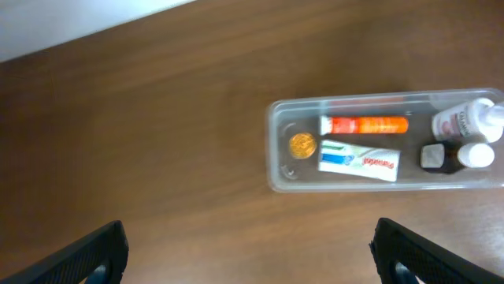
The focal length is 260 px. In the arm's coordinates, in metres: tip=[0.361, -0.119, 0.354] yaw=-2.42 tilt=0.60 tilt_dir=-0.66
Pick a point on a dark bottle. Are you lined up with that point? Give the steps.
Dark bottle: pixel (446, 156)
Going straight down, the gripper lands at: (279, 189)
Error right in the image ≈ 0.240 m
Error up in the image ≈ 0.051 m
Image right, in the arm's axes = (cos(yaw), sin(yaw)) = (cos(-2.42), sin(-2.42)) = (-0.751, -0.661)
Image up, in the arm's axes = (-sin(yaw), cos(yaw)) = (0.661, -0.751)
Move = error right × image right + error up × image up = 0.240 × (-0.751, -0.661) + 0.051 × (0.661, -0.751) = (-0.147, -0.197) m
Target = tip + move = (0.361, -0.119) + (-0.147, -0.197) = (0.214, -0.316) m
Length of the move = √((-0.147)² + (-0.197)²) = 0.246 m
Lined up (within 0.02 m)? 0.246 ≥ 0.02, so no
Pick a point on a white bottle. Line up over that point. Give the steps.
White bottle: pixel (469, 122)
Going straight down, the gripper lands at: (279, 189)
Error right in the image ≈ 0.259 m
Error up in the image ≈ 0.094 m
Image right, in the arm's axes = (cos(yaw), sin(yaw)) = (cos(-2.42), sin(-2.42)) = (-0.751, -0.661)
Image up, in the arm's axes = (-sin(yaw), cos(yaw)) = (0.661, -0.751)
Move = error right × image right + error up × image up = 0.259 × (-0.751, -0.661) + 0.094 × (0.661, -0.751) = (-0.132, -0.242) m
Target = tip + move = (0.361, -0.119) + (-0.132, -0.242) = (0.229, -0.361) m
Length of the move = √((-0.132)² + (-0.242)²) = 0.276 m
Lined up to begin with (within 0.02 m)? 0.276 ≥ 0.02, so no
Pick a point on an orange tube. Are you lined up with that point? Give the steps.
Orange tube: pixel (365, 125)
Going straight down, the gripper lands at: (279, 189)
Error right in the image ≈ 0.141 m
Error up in the image ≈ 0.106 m
Image right, in the arm's axes = (cos(yaw), sin(yaw)) = (cos(-2.42), sin(-2.42)) = (-0.751, -0.661)
Image up, in the arm's axes = (-sin(yaw), cos(yaw)) = (0.661, -0.751)
Move = error right × image right + error up × image up = 0.141 × (-0.751, -0.661) + 0.106 × (0.661, -0.751) = (-0.036, -0.173) m
Target = tip + move = (0.361, -0.119) + (-0.036, -0.173) = (0.325, -0.292) m
Length of the move = √((-0.036)² + (-0.173)²) = 0.177 m
Lined up (within 0.02 m)? 0.177 ≥ 0.02, so no
